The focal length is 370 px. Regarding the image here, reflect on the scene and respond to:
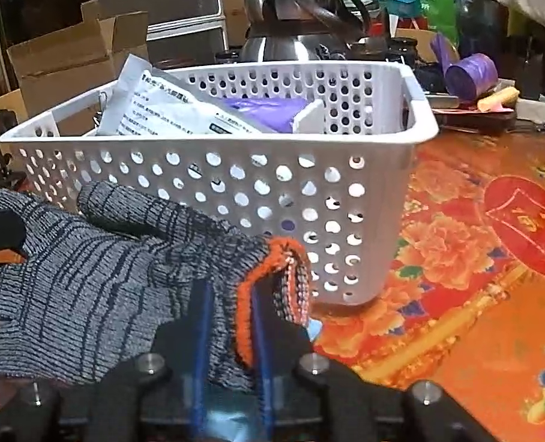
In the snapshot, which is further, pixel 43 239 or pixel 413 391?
pixel 43 239

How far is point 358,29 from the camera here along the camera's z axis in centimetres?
37.4

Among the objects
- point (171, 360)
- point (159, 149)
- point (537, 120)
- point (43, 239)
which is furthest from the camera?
point (537, 120)

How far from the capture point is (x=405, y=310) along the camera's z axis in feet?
0.75

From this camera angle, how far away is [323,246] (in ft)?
0.64

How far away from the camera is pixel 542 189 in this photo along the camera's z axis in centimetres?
33.5

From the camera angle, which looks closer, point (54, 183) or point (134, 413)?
point (134, 413)

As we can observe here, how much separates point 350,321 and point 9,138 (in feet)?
0.90

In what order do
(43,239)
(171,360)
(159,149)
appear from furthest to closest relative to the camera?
1. (159,149)
2. (43,239)
3. (171,360)

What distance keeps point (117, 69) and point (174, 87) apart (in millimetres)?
308

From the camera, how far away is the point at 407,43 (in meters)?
0.62

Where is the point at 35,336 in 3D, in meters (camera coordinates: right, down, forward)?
(-0.094, 0.049, 0.122)

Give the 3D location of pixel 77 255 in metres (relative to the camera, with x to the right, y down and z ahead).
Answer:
(-0.086, 0.017, 0.148)

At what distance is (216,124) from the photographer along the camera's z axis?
0.23 m

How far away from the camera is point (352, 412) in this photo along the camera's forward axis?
0.07 meters

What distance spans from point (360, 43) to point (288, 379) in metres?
0.51

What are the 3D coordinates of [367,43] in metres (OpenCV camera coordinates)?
(0.150, -0.264, 0.500)

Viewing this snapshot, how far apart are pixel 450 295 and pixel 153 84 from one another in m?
0.25

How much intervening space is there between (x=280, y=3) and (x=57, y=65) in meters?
0.34

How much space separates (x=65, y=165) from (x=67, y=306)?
117 millimetres

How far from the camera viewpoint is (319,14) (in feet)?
1.20

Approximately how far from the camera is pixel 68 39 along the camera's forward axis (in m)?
0.42

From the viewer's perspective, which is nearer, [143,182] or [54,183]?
[143,182]
